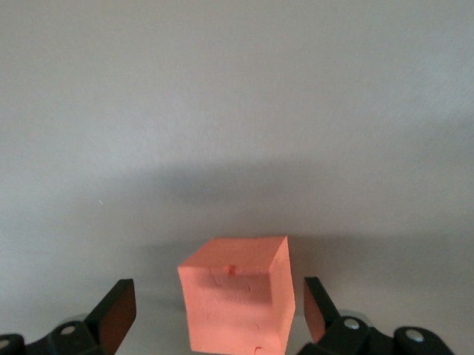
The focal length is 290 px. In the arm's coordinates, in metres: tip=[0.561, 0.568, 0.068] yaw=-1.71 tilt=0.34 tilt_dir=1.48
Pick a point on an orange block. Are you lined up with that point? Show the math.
Orange block: pixel (235, 280)
Spot straight below the gripper: (223, 278)
Gap right in the picture ≈ 0.008 m
Gap up in the picture ≈ 0.000 m
Picture right, in the arm's axes = (cos(yaw), sin(yaw)) = (cos(-1.71), sin(-1.71)) = (-0.139, -0.990)
Picture up, in the arm's axes = (-sin(yaw), cos(yaw)) = (0.990, -0.139)
Move = gap right × picture right + gap up × picture up = 0.008 × (-0.139, -0.990) + 0.000 × (0.990, -0.139) = (-0.001, -0.008) m
Goal = tip + move = (0.561, 0.568) + (-0.001, -0.008) = (0.560, 0.560) m
Length of the move = √((-0.001)² + (-0.008)²) = 0.008 m
Lined up (within 0.02 m)? 0.008 < 0.02, so yes
